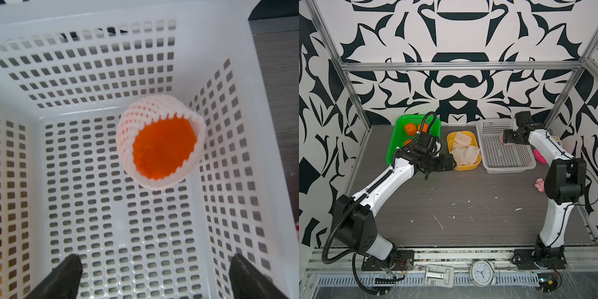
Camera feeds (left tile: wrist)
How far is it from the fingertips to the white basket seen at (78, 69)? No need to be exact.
About 18 cm straight-line.
